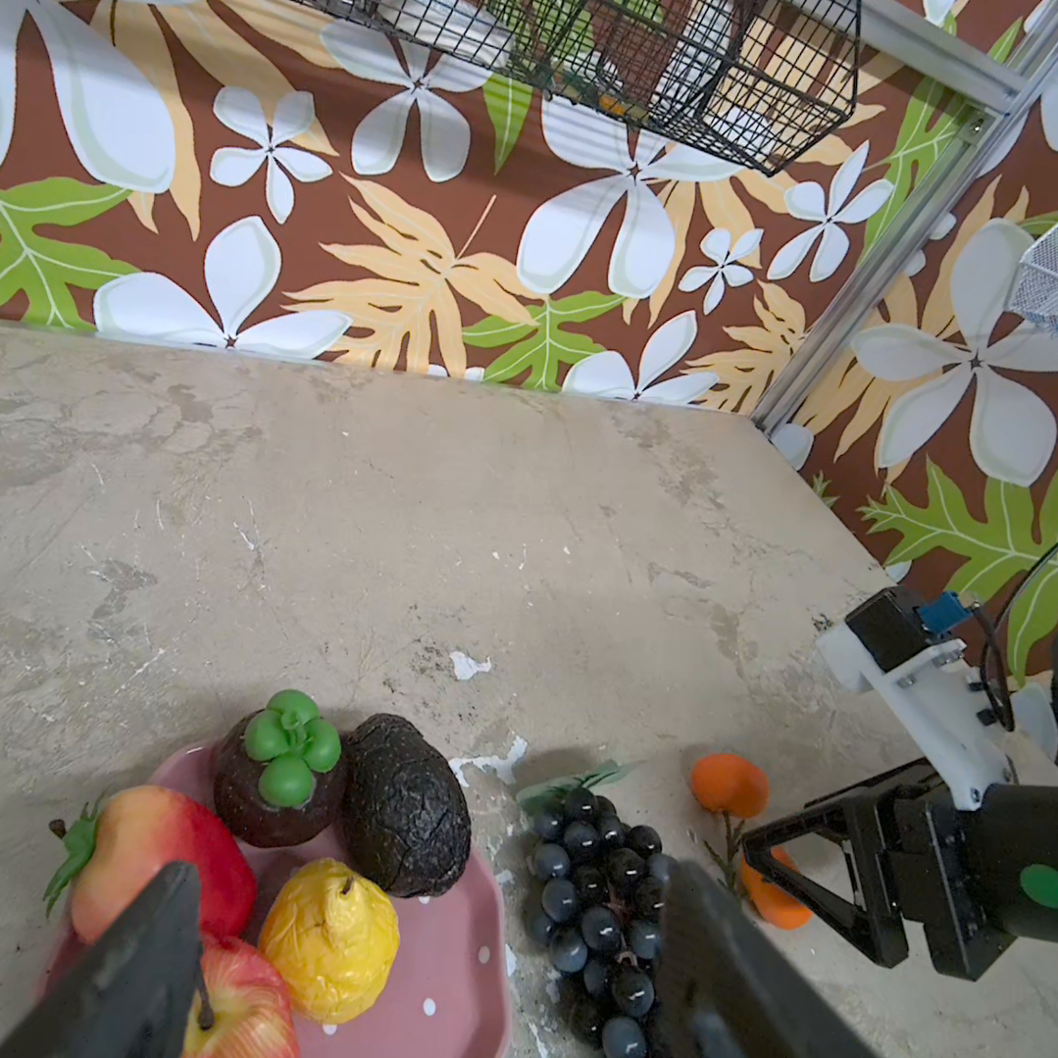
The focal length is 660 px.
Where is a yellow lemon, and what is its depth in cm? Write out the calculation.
Position in the image: (327, 937)
Edge pixels: (274, 906), (386, 980)
Apparent size = sqrt((386 - 274)**2 + (980 - 906)**2) = 134 px
Physical size ~ 5.2 cm
Distance from the camera = focal length * physical size / apparent size = 660 * 5.2 / 134 = 25.6 cm
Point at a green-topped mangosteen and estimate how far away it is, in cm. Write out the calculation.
Position in the image: (281, 770)
Edge pixels: (238, 724), (323, 827)
Apparent size = sqrt((323 - 238)**2 + (827 - 724)**2) = 134 px
Physical size ~ 5.9 cm
Distance from the camera = focal length * physical size / apparent size = 660 * 5.9 / 134 = 29.1 cm
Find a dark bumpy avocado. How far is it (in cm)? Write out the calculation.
Position in the image: (406, 827)
Edge pixels: (342, 805), (466, 805)
Apparent size = 466 - 342 = 124 px
Physical size ~ 5.7 cm
Distance from the camera = focal length * physical size / apparent size = 660 * 5.7 / 124 = 30.3 cm
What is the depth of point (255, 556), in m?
0.447
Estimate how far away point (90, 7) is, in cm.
44.1
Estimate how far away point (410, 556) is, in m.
0.495
